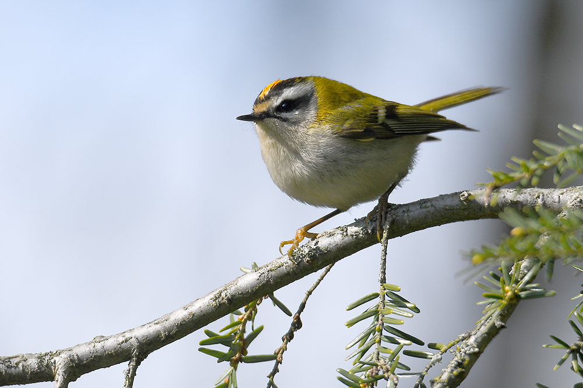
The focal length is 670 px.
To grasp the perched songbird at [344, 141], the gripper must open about 49 millimetres.
